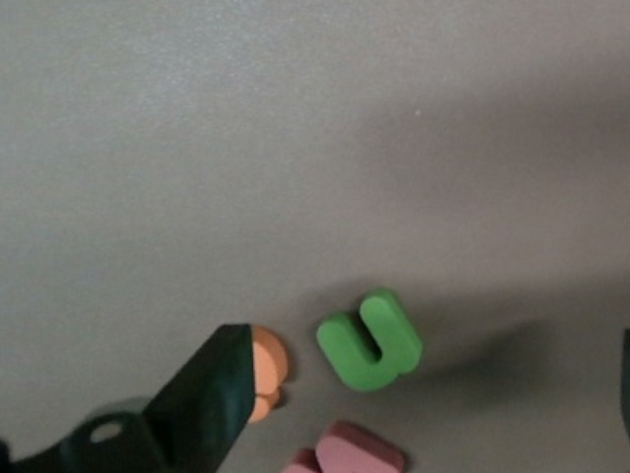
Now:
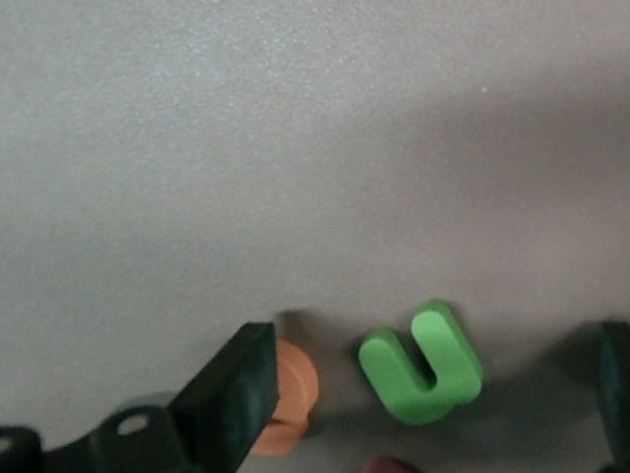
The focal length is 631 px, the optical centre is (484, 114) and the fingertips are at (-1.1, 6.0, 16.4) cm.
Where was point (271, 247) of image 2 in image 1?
[243, 247]
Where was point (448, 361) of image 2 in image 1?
[392, 339]
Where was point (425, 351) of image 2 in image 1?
[372, 331]
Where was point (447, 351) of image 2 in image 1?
[390, 331]
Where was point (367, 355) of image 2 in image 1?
[324, 335]
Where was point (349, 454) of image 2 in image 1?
[312, 418]
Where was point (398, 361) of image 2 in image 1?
[350, 339]
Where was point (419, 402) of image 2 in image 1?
[368, 373]
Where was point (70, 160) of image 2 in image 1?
[66, 176]
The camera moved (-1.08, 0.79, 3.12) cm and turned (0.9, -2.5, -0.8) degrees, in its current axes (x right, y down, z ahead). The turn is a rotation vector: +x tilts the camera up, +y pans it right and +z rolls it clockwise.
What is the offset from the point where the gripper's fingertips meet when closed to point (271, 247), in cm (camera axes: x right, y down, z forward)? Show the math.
Same point in image 1: (243, 247)
Lens distortion: small
Corrected for the turn = (243, 247) rotated by (-0.9, 2.5, 0.8) degrees = (271, 252)
Disparity in y = 252 − 247 = 5 px, too small to triangulate
Estimated depth ≈ 15.4 cm
Right of the camera = (x − centre x) × depth / focal length = (271 − 484) × 15.4 / 631 = -5.2 cm
Down from the camera = (y − centre y) × depth / focal length = (247 − 114) × 15.4 / 631 = 3.2 cm
Offset = (right, down, depth) − fingertips = (-5.2, 3.2, 15.4) − (-1.1, 6.0, 16.4) = (-4.1, -2.8, -1.0) cm
Would closing now pinch that exact spot? no
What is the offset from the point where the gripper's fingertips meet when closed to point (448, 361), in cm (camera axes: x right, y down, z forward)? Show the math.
Same point in image 1: (392, 339)
Lens distortion: small
Corrected for the turn = (392, 339) rotated by (-0.9, 2.5, 0.8) degrees = (416, 348)
Disparity in x = 416 − 448 = -32 px
Pixels from centre = 416 − 484 = -68 px
Depth = (focal length × move right − pixels from centre × move ahead) / disparity = (631 × (-1.08) − (-68) × 3.12) / (-32) = (-681.48 − (-212.16)) / (-32) = -469.32 / (-32) = 14.7 cm
Right of the camera = (x − centre x) × depth / focal length = (448 − 484) × 14.7 / 631 = -0.8 cm
Down from the camera = (y − centre y) × depth / focal length = (361 − 114) × 14.7 / 631 = 5.8 cm
Offset = (right, down, depth) − fingertips = (-0.8, 5.8, 14.7) − (-1.1, 6.0, 16.4) = (0.3, -0.2, -1.7) cm
Would closing now pinch that exact spot? yes
